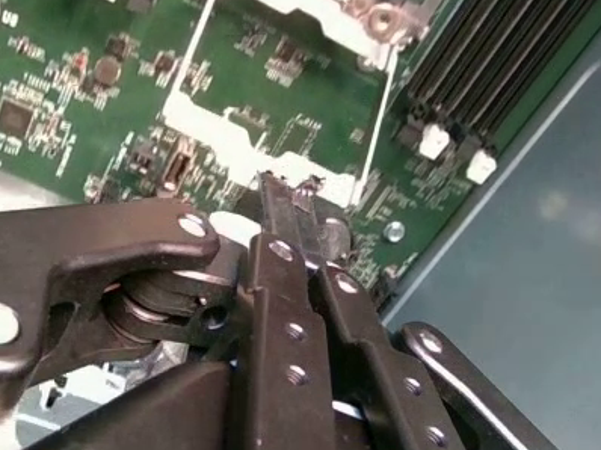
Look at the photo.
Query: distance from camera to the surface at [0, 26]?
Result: Approximately 18.6 centimetres.
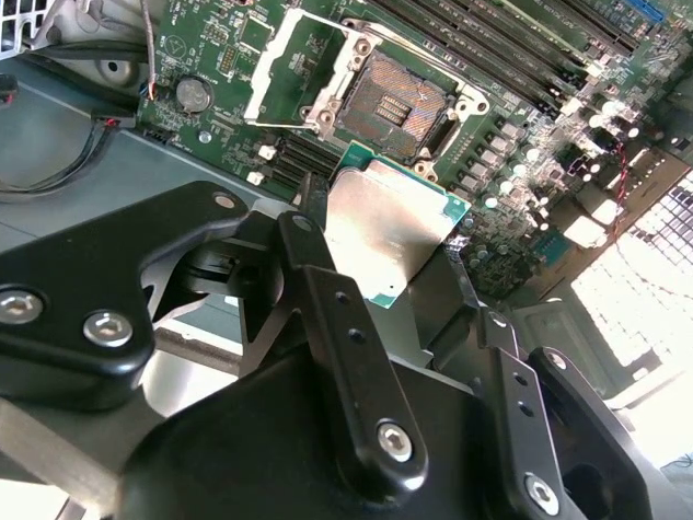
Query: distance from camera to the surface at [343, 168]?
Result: Approximately 13.6 centimetres.
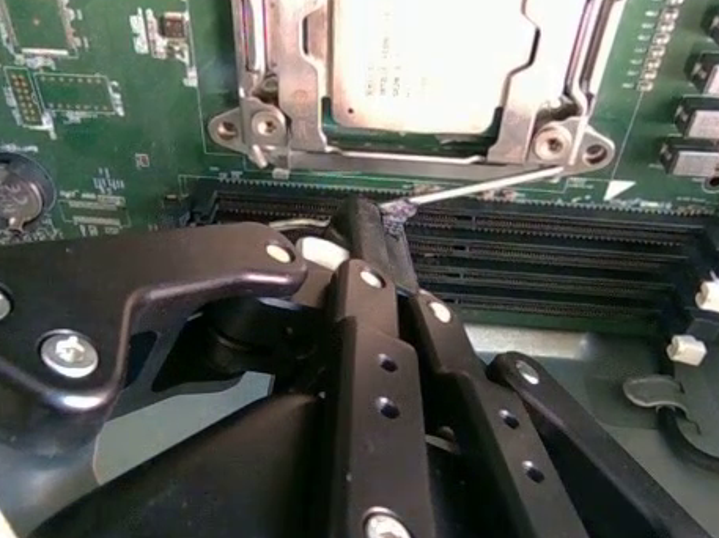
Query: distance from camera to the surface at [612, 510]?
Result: Approximately 9.6 centimetres.
